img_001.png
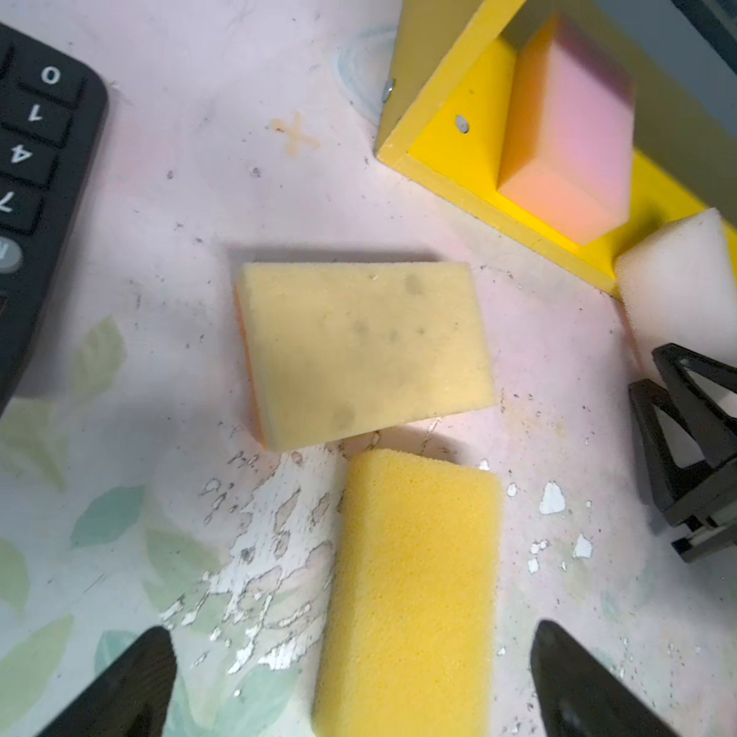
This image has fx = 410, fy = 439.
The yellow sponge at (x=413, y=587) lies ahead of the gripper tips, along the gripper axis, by two inches.
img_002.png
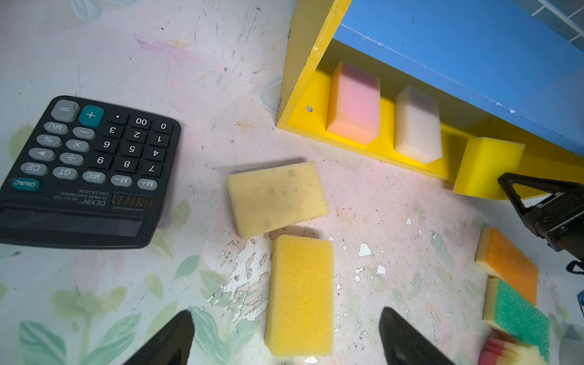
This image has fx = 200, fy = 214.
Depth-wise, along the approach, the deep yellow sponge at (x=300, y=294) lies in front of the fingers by four inches.
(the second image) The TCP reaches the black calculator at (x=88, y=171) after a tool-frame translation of seven inches to the left, one inch up and five inches forward.
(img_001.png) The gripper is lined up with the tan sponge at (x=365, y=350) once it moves zero inches to the right and one inch up.
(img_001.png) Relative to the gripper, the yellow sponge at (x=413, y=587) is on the right.
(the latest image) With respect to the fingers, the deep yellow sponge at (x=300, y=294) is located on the right.
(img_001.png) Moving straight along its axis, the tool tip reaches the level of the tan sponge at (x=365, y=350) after four inches.
